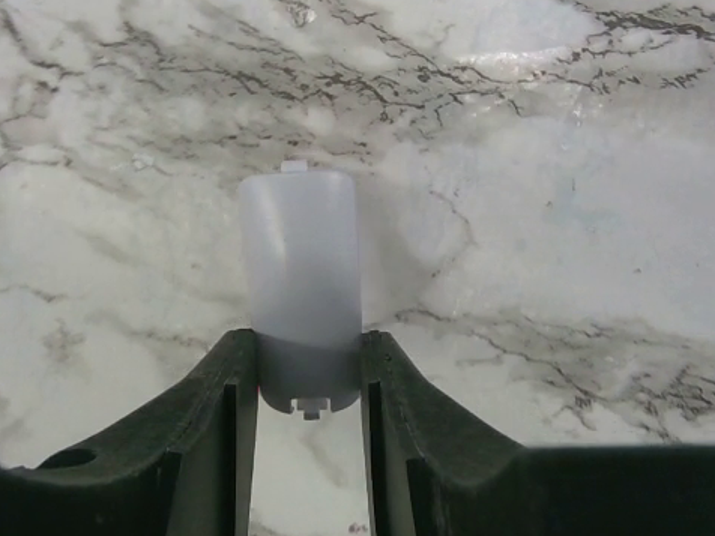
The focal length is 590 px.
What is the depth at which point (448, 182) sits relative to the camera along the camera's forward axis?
0.616 feet

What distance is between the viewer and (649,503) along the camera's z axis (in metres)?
0.032

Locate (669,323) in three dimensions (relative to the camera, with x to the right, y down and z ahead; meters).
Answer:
(0.103, 0.018, 0.198)

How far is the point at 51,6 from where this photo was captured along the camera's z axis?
176mm

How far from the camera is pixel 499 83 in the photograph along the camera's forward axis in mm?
179

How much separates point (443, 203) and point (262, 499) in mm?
132

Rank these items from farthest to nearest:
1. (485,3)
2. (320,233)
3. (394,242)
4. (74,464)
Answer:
(394,242) → (485,3) → (320,233) → (74,464)

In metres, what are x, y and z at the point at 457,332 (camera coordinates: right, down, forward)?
(0.034, 0.022, 0.202)

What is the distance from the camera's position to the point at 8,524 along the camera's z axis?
0.119 ft

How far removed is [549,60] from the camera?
0.176m

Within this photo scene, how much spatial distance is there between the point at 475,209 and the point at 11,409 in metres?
0.186

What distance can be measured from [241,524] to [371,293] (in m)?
0.105

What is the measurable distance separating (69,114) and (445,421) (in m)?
0.162

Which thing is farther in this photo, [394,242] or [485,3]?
[394,242]

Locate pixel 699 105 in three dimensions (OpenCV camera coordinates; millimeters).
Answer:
(102, -49, 178)

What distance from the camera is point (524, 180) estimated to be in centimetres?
18.7

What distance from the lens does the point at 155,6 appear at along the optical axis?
0.576 ft

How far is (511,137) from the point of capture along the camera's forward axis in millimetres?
183

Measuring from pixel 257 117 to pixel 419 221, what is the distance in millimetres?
61

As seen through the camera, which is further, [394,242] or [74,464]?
[394,242]

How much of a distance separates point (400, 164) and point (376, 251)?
1.16 inches

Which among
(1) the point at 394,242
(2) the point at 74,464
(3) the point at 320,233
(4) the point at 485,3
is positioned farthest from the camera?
(1) the point at 394,242

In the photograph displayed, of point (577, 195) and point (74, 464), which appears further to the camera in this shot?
point (577, 195)
